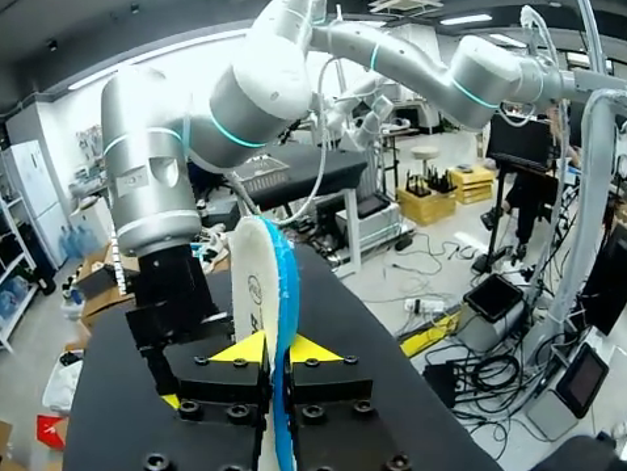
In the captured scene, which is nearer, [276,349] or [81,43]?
[276,349]

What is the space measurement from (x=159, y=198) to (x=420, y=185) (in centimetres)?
235.1

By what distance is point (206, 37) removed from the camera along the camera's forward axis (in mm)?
3293

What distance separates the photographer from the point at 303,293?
2.044ft

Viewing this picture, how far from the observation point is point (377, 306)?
5.188 feet

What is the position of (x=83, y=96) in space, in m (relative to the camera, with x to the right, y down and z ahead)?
(-3.710, -2.348, 2.955)

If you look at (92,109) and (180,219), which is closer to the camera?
(180,219)

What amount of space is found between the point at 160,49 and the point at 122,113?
4.484 m

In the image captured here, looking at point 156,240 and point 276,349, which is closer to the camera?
point 276,349

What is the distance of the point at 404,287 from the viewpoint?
65.51 inches

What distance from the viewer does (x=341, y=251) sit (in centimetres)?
199.9

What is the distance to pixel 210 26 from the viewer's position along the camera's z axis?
3.120 m

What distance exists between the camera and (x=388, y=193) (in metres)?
2.464

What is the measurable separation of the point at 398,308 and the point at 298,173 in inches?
37.32

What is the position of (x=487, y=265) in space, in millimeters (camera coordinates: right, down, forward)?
(1177, 201, 1596)

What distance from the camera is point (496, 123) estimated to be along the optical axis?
1161mm

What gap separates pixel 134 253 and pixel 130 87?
19.3cm
